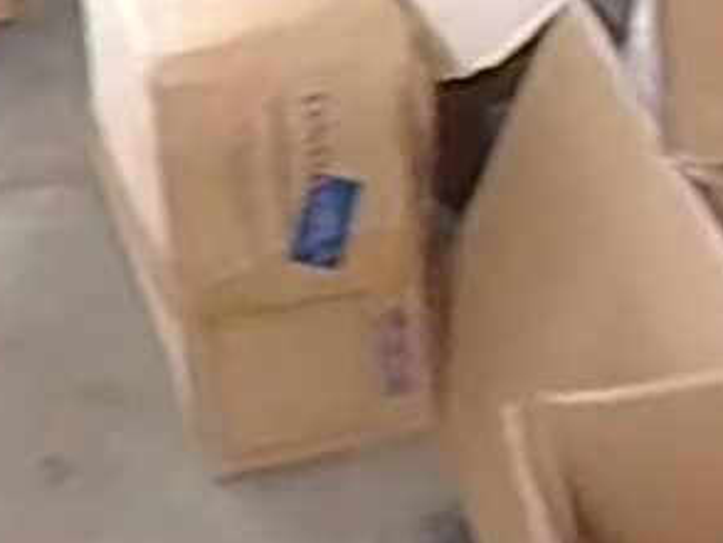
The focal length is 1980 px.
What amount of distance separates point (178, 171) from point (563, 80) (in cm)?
22.8

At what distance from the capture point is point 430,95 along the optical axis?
1.367 m

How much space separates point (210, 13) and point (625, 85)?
8.69 inches

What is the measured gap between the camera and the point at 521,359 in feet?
3.654

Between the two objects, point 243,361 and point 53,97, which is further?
point 53,97

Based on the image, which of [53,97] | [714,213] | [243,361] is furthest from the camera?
[53,97]

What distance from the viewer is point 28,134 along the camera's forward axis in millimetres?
1424

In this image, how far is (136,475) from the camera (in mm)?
1179

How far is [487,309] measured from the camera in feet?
3.817

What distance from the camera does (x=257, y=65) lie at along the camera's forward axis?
1007mm

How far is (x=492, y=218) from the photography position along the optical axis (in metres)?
1.167

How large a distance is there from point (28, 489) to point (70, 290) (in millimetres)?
185

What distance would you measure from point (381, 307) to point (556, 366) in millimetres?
106

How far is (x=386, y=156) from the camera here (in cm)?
106.3

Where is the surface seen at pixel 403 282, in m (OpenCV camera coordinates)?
(0.023, 0.006, 1.107)

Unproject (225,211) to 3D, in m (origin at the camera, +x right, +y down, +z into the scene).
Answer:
(-0.072, -0.032, 1.049)

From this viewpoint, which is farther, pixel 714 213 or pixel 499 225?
pixel 499 225

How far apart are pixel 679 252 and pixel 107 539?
37.9 centimetres

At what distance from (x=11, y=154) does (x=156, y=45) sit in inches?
16.56

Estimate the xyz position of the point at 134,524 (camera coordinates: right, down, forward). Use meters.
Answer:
(-0.132, 0.147, 1.146)

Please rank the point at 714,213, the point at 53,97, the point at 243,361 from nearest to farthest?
the point at 714,213, the point at 243,361, the point at 53,97

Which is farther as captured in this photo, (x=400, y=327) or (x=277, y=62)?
(x=400, y=327)

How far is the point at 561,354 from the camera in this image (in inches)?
42.21
